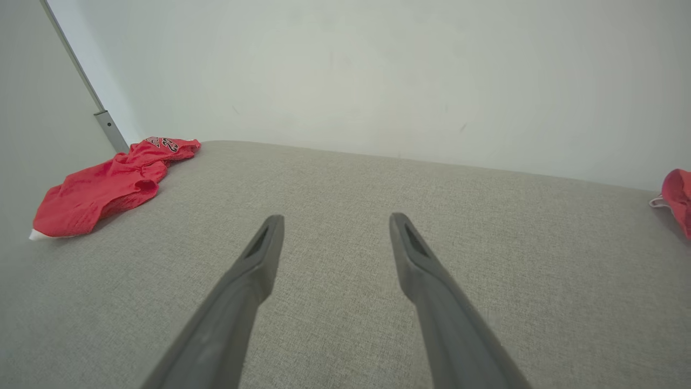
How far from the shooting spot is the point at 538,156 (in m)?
0.481

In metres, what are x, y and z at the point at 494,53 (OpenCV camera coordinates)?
(0.243, -0.267, 0.426)

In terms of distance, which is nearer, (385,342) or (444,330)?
(444,330)

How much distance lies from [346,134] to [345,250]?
431 millimetres

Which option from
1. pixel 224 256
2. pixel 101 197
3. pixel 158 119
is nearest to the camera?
pixel 224 256

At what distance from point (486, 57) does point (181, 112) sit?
85.3 centimetres

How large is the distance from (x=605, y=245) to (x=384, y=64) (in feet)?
1.480

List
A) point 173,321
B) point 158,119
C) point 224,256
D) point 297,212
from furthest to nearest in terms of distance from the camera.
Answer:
point 158,119 > point 297,212 > point 224,256 > point 173,321

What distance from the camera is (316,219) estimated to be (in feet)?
0.972

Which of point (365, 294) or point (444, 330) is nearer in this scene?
point (444, 330)

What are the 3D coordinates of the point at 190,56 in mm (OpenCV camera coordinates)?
(-421, -424, 686)

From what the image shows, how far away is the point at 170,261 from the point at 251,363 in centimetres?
15.5

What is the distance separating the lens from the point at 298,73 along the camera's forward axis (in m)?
0.588

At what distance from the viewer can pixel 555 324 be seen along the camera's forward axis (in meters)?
0.181

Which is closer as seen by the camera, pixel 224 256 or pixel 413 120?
pixel 224 256

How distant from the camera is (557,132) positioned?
44.8 centimetres

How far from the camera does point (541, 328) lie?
18.0 centimetres

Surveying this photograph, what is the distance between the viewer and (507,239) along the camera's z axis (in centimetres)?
24.7

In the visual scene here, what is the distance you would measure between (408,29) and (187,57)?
0.598 meters

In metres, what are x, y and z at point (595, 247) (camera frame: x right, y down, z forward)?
(0.224, 0.029, 0.231)

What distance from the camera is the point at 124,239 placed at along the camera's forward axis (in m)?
0.312

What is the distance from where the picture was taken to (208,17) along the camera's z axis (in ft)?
1.978

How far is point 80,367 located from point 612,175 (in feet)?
2.473
